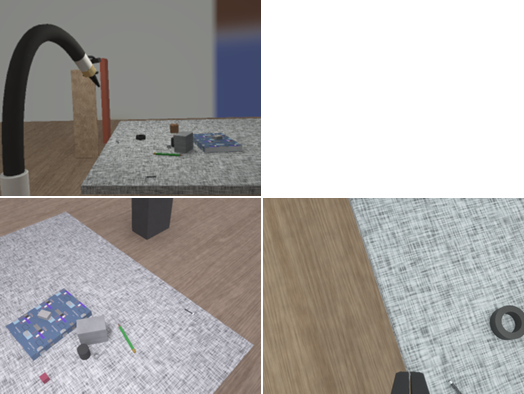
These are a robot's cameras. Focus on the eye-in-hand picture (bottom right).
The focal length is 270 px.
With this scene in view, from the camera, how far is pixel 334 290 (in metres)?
1.08

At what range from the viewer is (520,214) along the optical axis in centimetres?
47.5

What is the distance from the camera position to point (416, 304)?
1.368 ft

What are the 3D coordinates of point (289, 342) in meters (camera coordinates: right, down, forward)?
(-0.391, 0.174, 1.015)

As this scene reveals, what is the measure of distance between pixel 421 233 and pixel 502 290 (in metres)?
0.16

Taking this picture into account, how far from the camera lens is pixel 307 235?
3.690 feet

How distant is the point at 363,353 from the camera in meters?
1.03

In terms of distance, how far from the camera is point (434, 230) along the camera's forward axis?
1.480ft

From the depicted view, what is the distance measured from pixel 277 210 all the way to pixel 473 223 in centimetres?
94.7

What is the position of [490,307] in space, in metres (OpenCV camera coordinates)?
(0.155, 0.019, 0.427)

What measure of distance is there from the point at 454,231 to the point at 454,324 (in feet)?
0.52

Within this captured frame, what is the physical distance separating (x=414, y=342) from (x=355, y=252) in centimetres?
78.8

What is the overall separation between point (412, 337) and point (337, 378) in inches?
26.99

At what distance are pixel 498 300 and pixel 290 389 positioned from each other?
2.744ft

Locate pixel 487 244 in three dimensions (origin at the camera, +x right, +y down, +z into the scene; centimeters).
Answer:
(15.8, -8.6, 45.4)

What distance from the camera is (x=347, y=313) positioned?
3.484 feet

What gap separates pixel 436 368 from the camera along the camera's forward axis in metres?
0.40

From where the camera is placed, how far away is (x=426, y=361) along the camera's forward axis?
397mm
